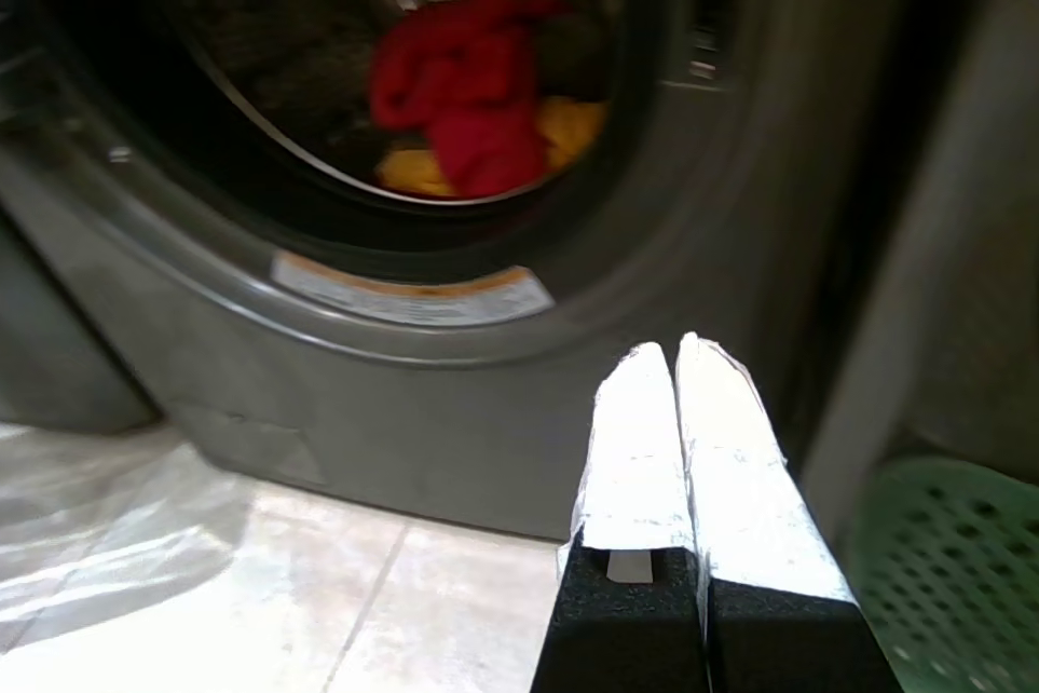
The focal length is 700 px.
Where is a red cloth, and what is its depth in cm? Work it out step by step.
Location: (455, 93)
Edges: (370, 98), (537, 98)
Size in pixels = 537 − 370 = 167 px
Actual size ≈ 15.3 cm
Depth = focal length × actual size ÷ size in pixels = 700 × 15.3 ÷ 167 = 64.1 cm
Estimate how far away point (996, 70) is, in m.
0.33
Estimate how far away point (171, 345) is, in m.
0.66
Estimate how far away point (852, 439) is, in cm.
54.9
